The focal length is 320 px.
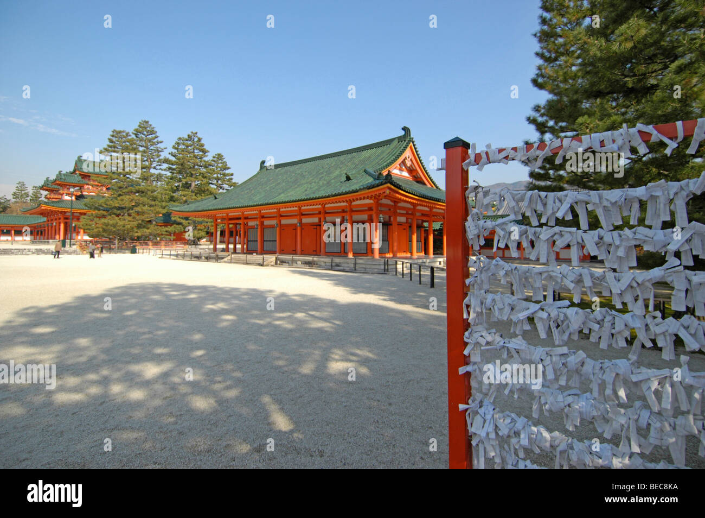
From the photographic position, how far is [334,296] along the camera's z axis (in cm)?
880

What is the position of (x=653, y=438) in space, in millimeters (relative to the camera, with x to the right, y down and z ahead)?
(1219, 729, 1305)

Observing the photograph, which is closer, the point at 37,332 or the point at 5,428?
the point at 5,428

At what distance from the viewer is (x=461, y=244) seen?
1702 mm

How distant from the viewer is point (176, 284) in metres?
10.8

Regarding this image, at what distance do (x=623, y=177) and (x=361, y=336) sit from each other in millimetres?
5479

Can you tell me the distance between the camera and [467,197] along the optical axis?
174 cm

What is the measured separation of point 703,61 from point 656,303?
4.74 metres

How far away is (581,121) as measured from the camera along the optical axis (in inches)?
227

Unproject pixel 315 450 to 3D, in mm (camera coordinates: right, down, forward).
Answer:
(-274, 1431, 2408)

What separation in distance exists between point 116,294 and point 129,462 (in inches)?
316

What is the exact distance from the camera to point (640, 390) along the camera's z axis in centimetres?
135

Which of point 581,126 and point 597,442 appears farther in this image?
point 581,126

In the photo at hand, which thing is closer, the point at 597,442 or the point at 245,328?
the point at 597,442

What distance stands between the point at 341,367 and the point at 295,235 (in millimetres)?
18533

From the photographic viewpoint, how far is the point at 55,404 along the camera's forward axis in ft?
9.95

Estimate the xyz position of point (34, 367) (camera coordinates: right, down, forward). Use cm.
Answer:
(-374, 127, 379)

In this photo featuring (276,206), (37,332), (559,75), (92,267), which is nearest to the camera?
(37,332)

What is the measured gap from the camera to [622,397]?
1.38m

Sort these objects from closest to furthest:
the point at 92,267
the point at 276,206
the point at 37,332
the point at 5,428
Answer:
the point at 5,428, the point at 37,332, the point at 92,267, the point at 276,206

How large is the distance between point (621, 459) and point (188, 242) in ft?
150

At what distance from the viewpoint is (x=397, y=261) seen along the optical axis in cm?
1495

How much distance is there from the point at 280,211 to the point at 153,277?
10376 millimetres
